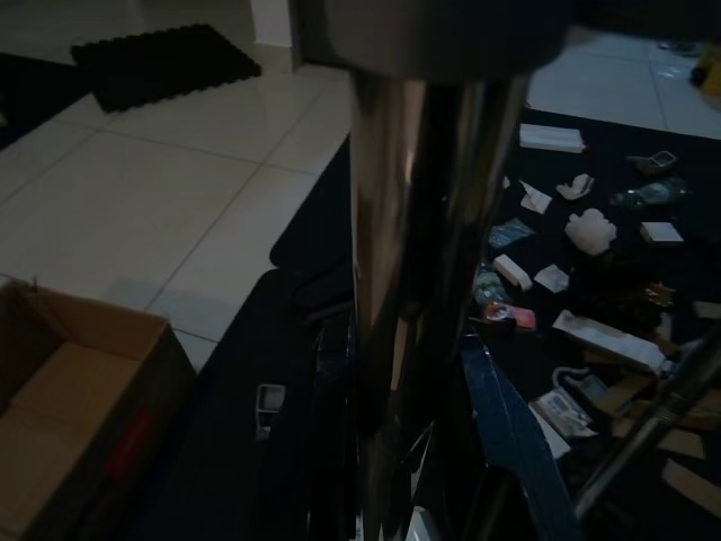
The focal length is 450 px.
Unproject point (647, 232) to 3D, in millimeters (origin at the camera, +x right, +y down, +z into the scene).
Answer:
(653, -94, 1022)

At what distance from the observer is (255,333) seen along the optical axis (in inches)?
34.08

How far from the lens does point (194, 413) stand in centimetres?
75.9

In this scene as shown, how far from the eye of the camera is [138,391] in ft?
2.037

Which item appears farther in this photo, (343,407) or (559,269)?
(559,269)

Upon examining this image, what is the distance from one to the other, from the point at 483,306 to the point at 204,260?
1.973ft

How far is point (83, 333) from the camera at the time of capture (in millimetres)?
788

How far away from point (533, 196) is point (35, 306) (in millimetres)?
1074

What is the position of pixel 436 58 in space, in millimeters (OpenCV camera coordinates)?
(14, -40, 83)

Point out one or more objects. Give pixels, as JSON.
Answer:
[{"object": "rod", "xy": [417, 282]}]

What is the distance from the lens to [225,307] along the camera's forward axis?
907mm

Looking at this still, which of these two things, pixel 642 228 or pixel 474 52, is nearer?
pixel 474 52

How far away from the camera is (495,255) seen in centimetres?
100.4

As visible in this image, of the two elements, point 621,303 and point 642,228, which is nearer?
point 621,303

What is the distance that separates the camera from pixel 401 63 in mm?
79

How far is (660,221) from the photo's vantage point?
1.077 m

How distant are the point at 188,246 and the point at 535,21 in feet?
3.372

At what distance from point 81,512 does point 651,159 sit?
1454 mm
